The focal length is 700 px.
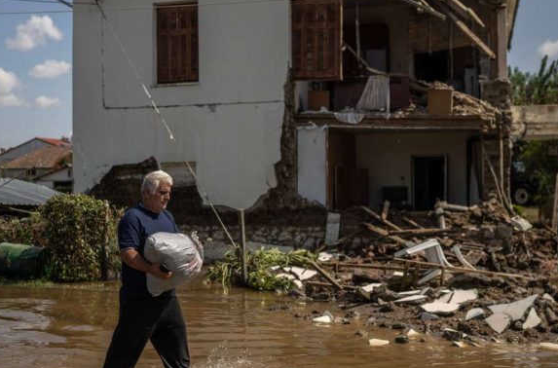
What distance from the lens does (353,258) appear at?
1583cm

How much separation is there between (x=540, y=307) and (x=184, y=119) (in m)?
11.2

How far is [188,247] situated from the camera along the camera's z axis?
18.6 ft

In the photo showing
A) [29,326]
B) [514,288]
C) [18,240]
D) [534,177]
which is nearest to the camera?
[29,326]

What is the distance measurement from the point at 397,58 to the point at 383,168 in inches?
136

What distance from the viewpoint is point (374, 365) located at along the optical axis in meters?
7.59

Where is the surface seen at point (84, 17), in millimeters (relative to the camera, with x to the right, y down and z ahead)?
(-5561, -4770, 19517)

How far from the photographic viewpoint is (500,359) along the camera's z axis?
8.02 m

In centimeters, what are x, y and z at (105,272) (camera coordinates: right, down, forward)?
(-363, 185, 1444)

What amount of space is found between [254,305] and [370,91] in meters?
8.22

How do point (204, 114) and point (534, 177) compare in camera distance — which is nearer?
point (204, 114)

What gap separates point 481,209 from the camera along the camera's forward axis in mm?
17398

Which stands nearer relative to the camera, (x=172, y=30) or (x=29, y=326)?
(x=29, y=326)

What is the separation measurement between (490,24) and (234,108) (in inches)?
299

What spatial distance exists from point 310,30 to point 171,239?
43.3 feet

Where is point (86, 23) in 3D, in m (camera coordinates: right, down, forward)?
(-5.50, -4.57, 19.49)

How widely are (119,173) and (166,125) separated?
78.8 inches

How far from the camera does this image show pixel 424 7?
685 inches

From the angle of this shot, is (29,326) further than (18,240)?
No

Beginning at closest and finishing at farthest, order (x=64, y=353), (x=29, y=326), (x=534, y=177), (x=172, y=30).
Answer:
(x=64, y=353) < (x=29, y=326) < (x=172, y=30) < (x=534, y=177)

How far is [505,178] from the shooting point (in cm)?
1879

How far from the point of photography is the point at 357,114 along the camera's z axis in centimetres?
1784

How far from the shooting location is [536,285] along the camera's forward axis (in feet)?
41.4
